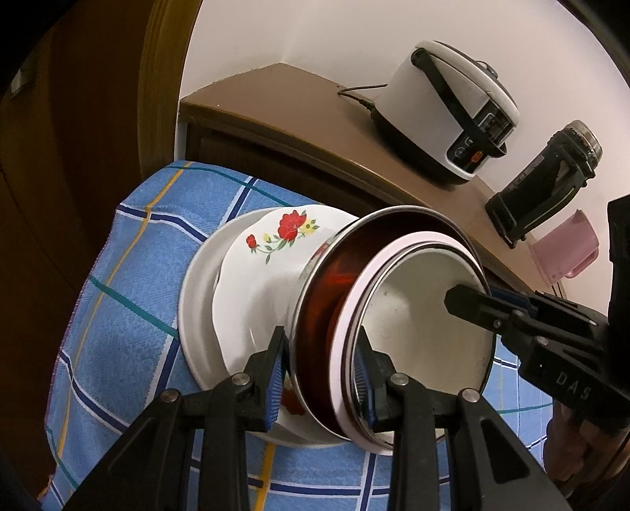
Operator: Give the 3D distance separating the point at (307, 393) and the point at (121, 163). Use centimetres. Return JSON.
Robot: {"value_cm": 29.2}
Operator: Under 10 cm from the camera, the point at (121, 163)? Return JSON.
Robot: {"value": false}
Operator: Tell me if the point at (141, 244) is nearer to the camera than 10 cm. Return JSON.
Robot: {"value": false}
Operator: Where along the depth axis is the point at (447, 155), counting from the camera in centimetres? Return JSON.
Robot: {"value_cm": 27.9}
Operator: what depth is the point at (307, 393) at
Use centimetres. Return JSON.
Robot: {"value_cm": 9.6}
